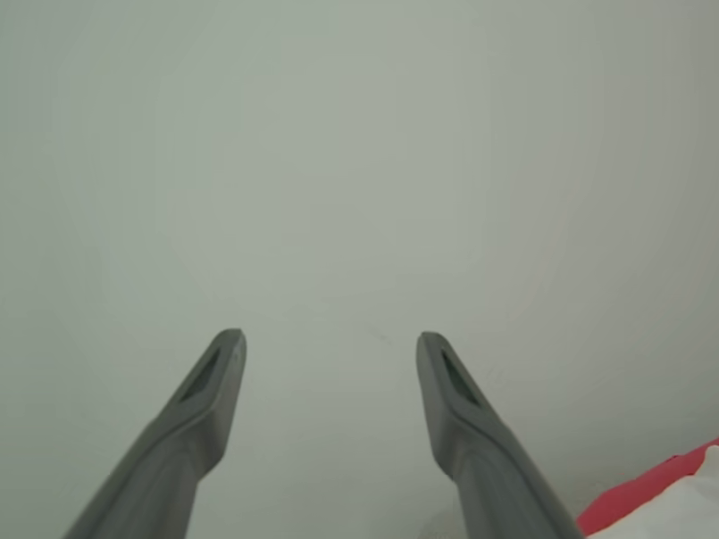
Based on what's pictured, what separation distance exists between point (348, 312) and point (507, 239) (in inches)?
9.11

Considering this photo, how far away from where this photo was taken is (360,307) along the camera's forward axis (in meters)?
0.59

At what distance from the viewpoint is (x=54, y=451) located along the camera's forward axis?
58.2 cm

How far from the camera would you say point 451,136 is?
0.57m

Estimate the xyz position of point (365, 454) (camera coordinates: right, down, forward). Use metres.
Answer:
(0.008, 0.273, 0.618)

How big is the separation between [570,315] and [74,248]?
0.67 meters

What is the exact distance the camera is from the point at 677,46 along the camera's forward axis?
0.57m

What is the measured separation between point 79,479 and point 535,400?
68.4cm

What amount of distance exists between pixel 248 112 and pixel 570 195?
0.42 metres

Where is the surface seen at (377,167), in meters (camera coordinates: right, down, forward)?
(0.020, -0.128, 0.568)

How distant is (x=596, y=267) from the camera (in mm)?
603

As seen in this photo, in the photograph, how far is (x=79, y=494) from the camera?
581mm

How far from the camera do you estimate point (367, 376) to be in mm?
602

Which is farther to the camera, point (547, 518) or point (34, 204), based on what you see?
point (34, 204)

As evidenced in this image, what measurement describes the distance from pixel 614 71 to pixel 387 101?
284mm

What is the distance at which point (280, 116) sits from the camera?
55.2 cm

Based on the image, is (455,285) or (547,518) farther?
(455,285)

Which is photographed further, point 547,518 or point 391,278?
point 391,278

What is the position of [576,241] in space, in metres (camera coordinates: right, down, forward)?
(0.286, -0.036, 0.597)

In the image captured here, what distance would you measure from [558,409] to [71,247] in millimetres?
710

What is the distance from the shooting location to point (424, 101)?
562mm
